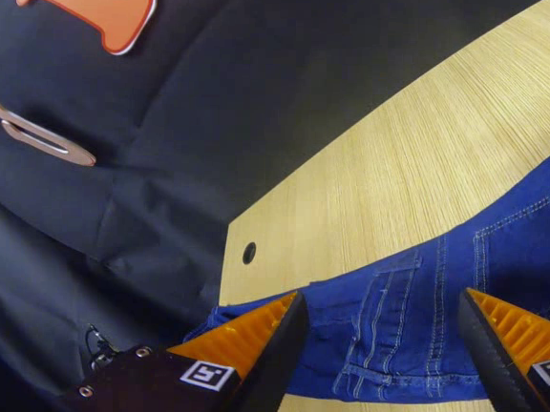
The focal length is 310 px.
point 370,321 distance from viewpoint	10 inches
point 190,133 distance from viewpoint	20 inches
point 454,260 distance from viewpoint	9 inches
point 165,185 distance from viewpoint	25 inches
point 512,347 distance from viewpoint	3 inches
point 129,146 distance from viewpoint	21 inches
